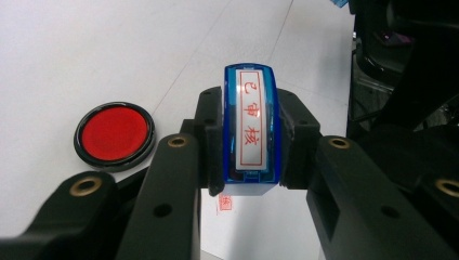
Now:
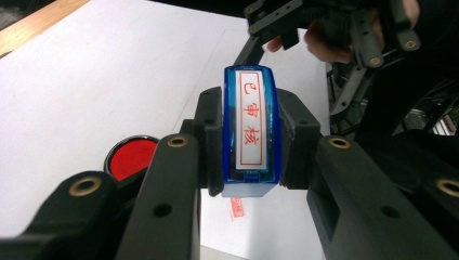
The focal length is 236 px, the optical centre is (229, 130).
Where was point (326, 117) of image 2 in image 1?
[344, 103]
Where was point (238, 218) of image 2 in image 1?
[225, 211]
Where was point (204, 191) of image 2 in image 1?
hidden
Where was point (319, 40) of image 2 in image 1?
moved
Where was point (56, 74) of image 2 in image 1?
[36, 19]
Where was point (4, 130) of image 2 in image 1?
out of view
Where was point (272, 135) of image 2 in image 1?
moved
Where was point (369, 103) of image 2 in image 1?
[395, 90]
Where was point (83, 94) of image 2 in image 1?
[65, 47]
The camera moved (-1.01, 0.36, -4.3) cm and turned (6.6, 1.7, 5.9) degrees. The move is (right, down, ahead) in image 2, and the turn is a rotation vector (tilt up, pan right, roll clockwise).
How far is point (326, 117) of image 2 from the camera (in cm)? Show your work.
In image 1: (344, 103)
Lens distortion: small
With the camera's turn undone = (344, 103) rotated by (-6.6, -1.7, -5.9) degrees = (333, 119)
Parallax in x = 333 - 326 = 7 px, too small to triangulate
Depth by eye ≈ 33.2 cm
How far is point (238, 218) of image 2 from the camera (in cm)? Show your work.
In image 1: (225, 211)
Lens distortion: small
With the camera's turn undone = (225, 211) rotated by (-6.6, -1.7, -5.9) degrees = (228, 243)
Parallax in y = 243 - 218 = 25 px
Pixels from centre = 243 - 130 = 113 px
Depth = (focal length * move down - pixels from centre * move ahead) / parallax = (236 * 0.36 - 113 * (-4.3)) / 25 = (84.96 - (-485.9)) / 25 = 570.86 / 25 = 22.8 cm
